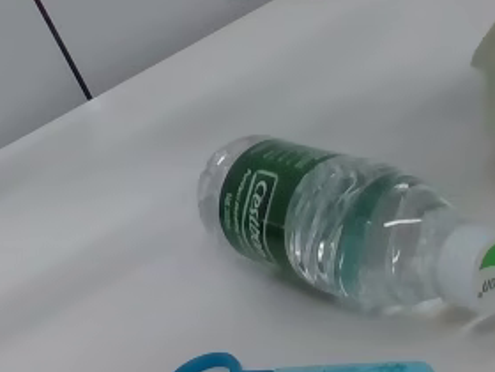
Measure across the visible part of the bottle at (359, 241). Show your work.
Actual size ≈ 5.9 cm
Edges: (336, 297), (391, 166)
Apparent size = √((391 - 336)² + (297 - 166)²) = 142 px
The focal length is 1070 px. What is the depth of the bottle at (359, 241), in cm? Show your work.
Depth = focal length × actual size / apparent size = 1070 × 5.9 / 142 = 44.5 cm
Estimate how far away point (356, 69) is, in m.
0.70
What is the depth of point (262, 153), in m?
0.49
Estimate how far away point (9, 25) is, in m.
0.85
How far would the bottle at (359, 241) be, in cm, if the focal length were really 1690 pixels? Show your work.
Depth = focal length × actual size / apparent size = 1690 × 5.9 / 142 = 70.2 cm
